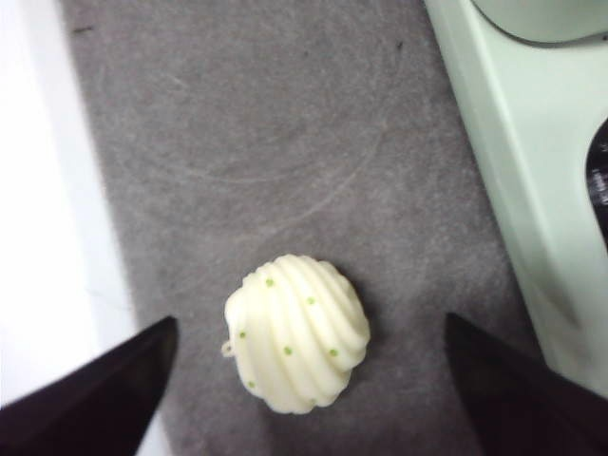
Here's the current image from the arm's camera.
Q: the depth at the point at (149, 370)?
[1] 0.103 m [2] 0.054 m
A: [1] 0.103 m
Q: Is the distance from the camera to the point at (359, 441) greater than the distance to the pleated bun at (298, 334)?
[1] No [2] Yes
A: [2] Yes
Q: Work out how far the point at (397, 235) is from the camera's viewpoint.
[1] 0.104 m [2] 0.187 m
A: [2] 0.187 m
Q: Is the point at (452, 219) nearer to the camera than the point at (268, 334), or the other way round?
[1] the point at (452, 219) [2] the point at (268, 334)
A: [2] the point at (268, 334)
